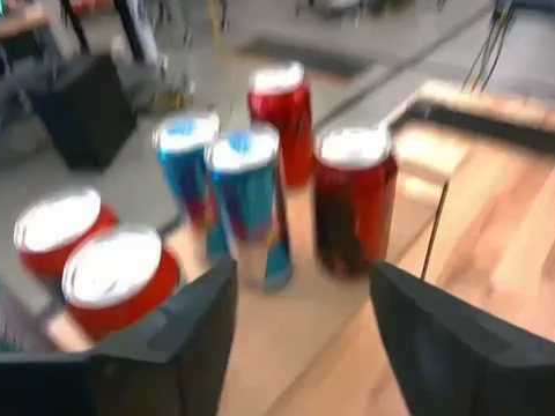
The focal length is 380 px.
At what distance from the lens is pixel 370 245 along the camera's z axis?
0.29m

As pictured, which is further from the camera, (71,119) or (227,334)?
(71,119)

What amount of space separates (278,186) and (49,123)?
225.6 centimetres

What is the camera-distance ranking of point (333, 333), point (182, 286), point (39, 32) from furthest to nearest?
point (39, 32), point (333, 333), point (182, 286)

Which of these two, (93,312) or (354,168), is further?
(354,168)

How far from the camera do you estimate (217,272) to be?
0.309 feet

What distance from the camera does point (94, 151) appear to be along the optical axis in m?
2.17

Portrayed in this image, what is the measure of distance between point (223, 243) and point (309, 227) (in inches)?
3.69

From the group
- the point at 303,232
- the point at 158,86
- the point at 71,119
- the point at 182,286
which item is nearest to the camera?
the point at 182,286

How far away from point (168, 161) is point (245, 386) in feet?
0.55

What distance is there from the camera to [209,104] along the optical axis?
2858 millimetres

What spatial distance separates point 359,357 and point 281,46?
3.62m

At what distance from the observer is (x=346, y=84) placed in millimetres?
2863

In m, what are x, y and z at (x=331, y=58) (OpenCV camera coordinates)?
(0.467, -1.305, 3.277)

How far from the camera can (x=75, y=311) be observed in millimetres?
182

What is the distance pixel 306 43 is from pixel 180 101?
1.44 meters

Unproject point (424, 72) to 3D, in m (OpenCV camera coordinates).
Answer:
(1.130, -1.042, 2.889)

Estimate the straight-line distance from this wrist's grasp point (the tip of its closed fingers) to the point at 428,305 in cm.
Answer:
4.1

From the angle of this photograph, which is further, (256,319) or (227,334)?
(256,319)

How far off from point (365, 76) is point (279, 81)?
2.81 meters

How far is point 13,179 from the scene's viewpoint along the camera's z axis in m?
2.33

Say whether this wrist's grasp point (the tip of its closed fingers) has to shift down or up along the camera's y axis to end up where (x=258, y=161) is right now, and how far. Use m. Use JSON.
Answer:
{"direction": "up", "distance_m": 0.050}

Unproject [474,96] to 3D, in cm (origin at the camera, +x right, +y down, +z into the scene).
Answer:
(42.5, -24.1, 81.2)

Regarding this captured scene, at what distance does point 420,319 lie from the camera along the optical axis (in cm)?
7.7

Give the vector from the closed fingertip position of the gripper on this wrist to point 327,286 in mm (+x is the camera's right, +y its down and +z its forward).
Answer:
(34, 46, 208)

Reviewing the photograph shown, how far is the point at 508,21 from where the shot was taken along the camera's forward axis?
100.3cm

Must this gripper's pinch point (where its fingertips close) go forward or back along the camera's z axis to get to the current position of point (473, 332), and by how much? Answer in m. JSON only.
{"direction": "back", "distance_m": 0.045}
